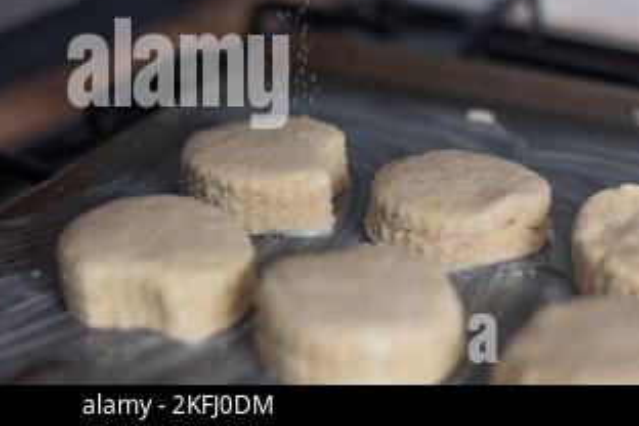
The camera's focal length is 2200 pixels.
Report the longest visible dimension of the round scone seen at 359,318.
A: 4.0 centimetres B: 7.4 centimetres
B
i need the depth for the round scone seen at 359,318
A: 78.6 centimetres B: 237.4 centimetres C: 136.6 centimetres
A
